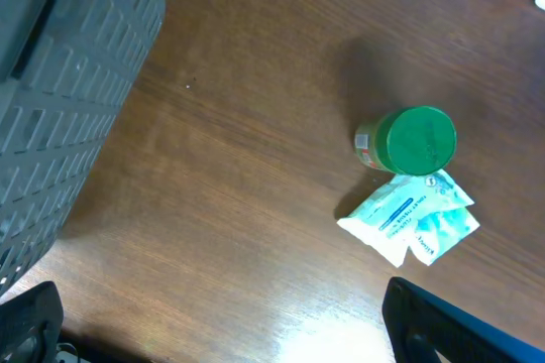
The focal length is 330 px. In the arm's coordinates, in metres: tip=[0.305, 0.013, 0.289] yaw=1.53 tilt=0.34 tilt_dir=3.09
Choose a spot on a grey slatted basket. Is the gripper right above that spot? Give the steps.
Grey slatted basket: at (12, 141)
Going straight down, the gripper lands at: (224, 182)
Gap right in the image ~ -0.111 m
Gap up in the image ~ 0.046 m
Image right, in the arm's axes = (cos(yaw), sin(yaw)) = (cos(1.53), sin(1.53)) = (0.041, 0.999)
Image up, in the arm's axes = (-sin(yaw), cos(yaw)) = (-0.999, 0.041)
Move = gap right * image right + gap up * image up = -0.111 * (0.041, 0.999) + 0.046 * (-0.999, 0.041) = (-0.051, -0.109) m
Goal = tip + move = (0.305, 0.013) + (-0.051, -0.109) = (0.254, -0.096) m
Length of the move = sqrt((-0.051)**2 + (-0.109)**2) = 0.120 m
Lined up (within 0.02 m)? 0.120 >= 0.02, so no
